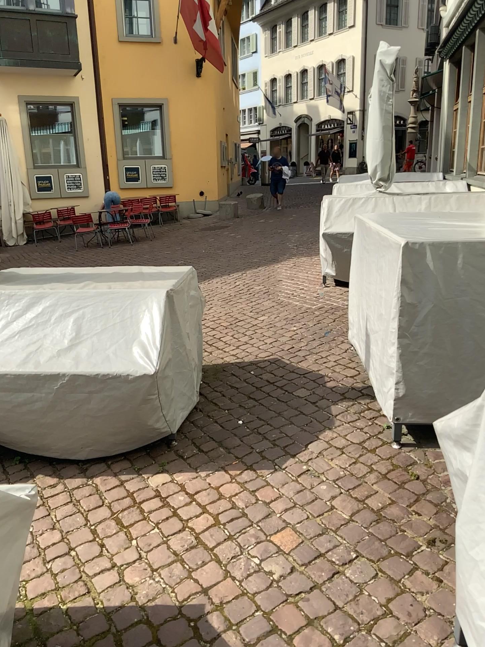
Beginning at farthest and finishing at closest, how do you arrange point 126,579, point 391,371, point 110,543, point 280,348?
point 280,348, point 391,371, point 110,543, point 126,579

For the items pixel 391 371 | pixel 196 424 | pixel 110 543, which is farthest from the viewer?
pixel 196 424

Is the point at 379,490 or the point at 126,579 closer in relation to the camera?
the point at 126,579

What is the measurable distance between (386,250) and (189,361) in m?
1.28

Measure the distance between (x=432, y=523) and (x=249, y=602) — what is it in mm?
789

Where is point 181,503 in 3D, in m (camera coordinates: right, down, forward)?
(-0.27, 0.80, 2.40)

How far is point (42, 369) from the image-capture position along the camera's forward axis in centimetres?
259

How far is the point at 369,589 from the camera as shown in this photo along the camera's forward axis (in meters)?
1.83

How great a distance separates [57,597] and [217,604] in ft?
1.95

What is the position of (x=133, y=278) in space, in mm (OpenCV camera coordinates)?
(-595, -248, 2943)

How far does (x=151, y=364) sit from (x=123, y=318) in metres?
0.32

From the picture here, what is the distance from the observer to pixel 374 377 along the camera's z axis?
2.99m

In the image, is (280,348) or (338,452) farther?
(280,348)

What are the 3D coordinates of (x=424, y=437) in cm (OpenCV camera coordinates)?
(91, 57, 270)

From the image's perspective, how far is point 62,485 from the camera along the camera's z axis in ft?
8.69

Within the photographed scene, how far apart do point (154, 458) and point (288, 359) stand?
138cm

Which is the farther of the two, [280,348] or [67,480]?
[280,348]

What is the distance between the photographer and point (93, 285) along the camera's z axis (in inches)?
113

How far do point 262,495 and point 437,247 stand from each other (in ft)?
4.44

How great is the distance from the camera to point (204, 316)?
4.92m

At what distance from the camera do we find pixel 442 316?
252 centimetres

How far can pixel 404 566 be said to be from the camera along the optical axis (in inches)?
75.5

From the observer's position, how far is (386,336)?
8.69 ft
